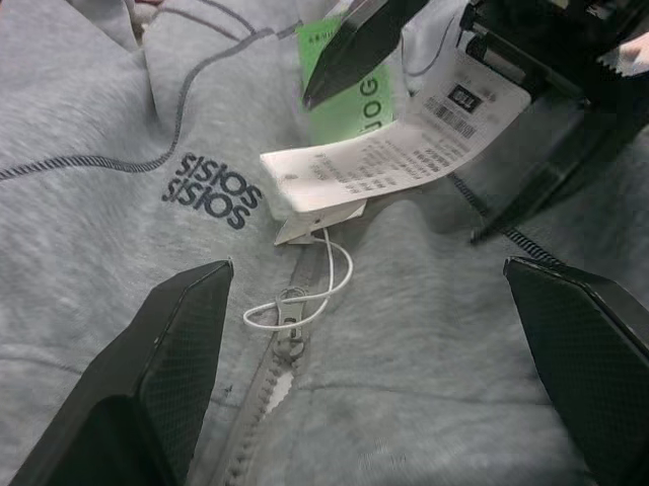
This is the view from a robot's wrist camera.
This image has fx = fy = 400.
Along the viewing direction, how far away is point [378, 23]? 13.7 centimetres
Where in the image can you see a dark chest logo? [211, 193]
